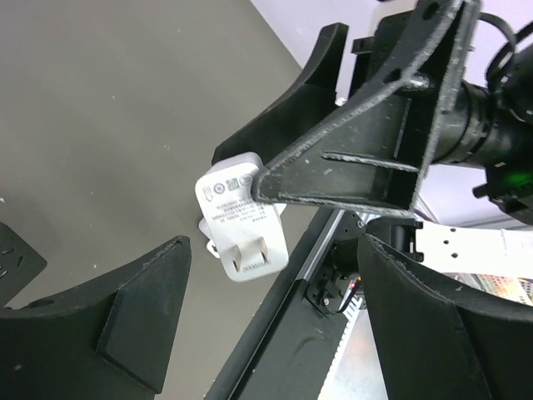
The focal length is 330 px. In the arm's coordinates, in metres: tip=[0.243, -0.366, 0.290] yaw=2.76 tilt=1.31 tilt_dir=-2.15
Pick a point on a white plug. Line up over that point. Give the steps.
White plug: at (245, 229)
Where the gripper would land: (270, 243)
Gap right in the image ~ -0.011 m
Gap up in the image ~ 0.006 m
Image right, in the arm's axes = (cos(yaw), sin(yaw)) = (cos(2.76), sin(2.76)) = (-0.928, 0.372)
Image up, in the arm's axes = (-sin(yaw), cos(yaw)) = (-0.372, -0.928)
Move = gap right * image right + gap up * image up = -0.011 * (-0.928, 0.372) + 0.006 * (-0.372, -0.928) = (0.008, -0.010) m
Target = tip + move = (0.243, -0.366) + (0.008, -0.010) = (0.251, -0.376) m
Distance to move = sqrt(0.008**2 + (-0.010)**2) = 0.013 m
Lined up already (within 0.02 m)? 0.013 < 0.02, so yes
